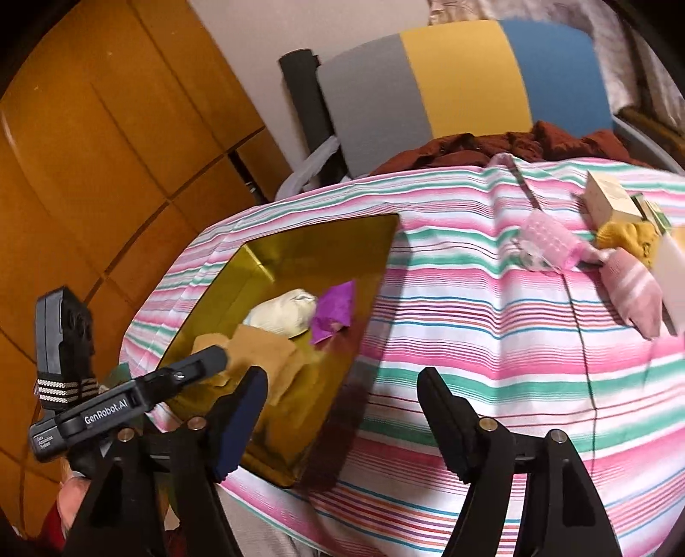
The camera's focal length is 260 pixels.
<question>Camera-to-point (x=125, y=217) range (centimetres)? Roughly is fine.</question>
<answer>63 cm</answer>
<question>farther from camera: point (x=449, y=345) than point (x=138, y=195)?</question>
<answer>no</answer>
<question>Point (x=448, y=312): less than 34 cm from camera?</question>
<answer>yes</answer>
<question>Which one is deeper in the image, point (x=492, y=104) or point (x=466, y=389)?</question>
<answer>point (x=492, y=104)</answer>
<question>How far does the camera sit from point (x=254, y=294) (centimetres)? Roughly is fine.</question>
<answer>38 cm</answer>
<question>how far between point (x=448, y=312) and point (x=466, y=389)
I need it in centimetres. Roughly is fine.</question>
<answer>7 cm</answer>
